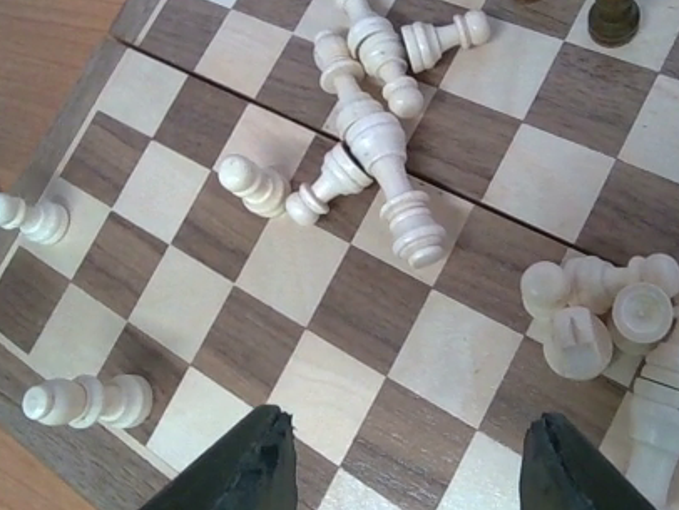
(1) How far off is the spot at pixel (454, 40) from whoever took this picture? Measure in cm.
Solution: It's roughly 20.2 cm from the lens.
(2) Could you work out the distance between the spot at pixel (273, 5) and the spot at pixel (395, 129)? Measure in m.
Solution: Somewhere around 0.082 m.
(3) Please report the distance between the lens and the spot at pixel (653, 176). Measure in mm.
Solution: It's roughly 177 mm from the lens.
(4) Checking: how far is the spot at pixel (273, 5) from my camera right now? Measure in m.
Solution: 0.241 m, roughly.
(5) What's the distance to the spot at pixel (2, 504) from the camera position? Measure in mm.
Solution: Depth: 270 mm.
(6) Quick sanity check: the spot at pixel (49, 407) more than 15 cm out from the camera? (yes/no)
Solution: yes
